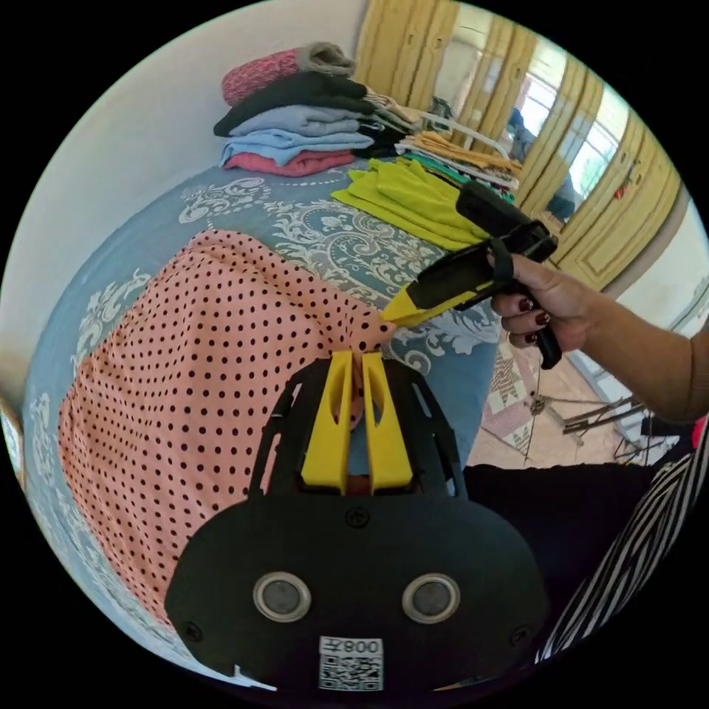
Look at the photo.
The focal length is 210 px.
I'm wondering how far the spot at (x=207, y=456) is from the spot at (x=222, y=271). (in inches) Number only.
8.4

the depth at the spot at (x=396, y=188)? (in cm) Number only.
35.0

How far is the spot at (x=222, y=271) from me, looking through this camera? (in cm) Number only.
21.4

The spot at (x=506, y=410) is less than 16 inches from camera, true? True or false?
False

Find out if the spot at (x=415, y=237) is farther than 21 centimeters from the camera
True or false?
True

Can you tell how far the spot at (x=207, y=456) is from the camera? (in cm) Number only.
15.5

